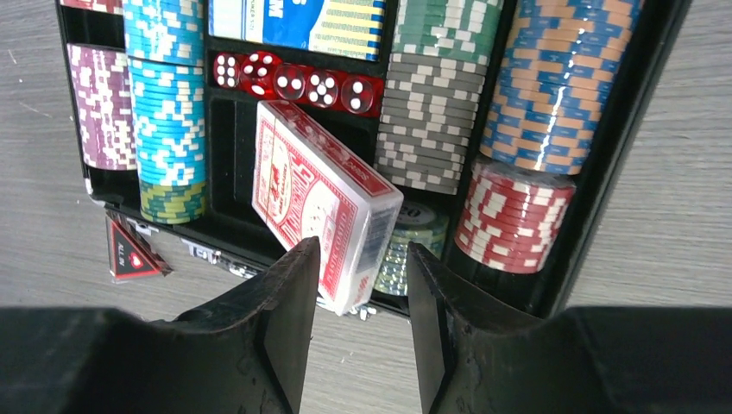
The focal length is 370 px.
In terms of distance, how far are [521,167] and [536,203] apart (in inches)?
0.57

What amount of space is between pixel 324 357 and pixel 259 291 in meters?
0.20

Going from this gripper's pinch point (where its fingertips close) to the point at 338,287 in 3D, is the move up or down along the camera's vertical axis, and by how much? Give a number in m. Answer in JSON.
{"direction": "down", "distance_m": 0.018}

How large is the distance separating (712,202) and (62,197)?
1.466ft

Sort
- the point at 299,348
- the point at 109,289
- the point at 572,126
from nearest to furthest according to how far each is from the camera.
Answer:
the point at 299,348 < the point at 572,126 < the point at 109,289

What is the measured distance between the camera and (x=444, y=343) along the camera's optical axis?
75mm

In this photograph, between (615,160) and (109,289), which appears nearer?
(615,160)

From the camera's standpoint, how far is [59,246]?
13.75 inches

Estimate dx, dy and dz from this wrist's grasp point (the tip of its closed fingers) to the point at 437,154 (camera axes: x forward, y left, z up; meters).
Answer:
(0.001, -0.031, 0.038)

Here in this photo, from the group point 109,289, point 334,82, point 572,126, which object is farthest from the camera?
point 109,289

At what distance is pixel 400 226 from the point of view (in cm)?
16.6

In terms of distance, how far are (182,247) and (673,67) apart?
31.3cm

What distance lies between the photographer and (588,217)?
0.14m

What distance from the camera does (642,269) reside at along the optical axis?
176mm

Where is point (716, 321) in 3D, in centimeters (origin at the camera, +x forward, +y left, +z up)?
(3.4, -3.2, -1.0)

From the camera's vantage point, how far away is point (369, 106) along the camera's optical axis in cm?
17.1

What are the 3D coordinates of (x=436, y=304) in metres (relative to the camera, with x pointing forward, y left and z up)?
(0.084, -0.015, -0.022)

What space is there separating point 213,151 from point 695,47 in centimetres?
23.2

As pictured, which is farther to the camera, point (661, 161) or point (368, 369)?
point (368, 369)

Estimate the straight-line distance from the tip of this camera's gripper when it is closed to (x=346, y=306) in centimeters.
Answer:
3.5

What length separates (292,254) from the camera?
0.12 meters

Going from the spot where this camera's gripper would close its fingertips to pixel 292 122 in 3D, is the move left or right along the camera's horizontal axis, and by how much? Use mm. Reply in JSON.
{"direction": "left", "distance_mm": 32}

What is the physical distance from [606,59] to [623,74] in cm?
2.0

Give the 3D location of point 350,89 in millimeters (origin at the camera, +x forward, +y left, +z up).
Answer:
(172, 8, 55)

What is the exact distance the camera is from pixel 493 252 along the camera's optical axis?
15.0 cm

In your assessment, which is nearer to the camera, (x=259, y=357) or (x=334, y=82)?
(x=259, y=357)

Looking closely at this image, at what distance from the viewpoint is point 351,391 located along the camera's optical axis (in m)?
0.27
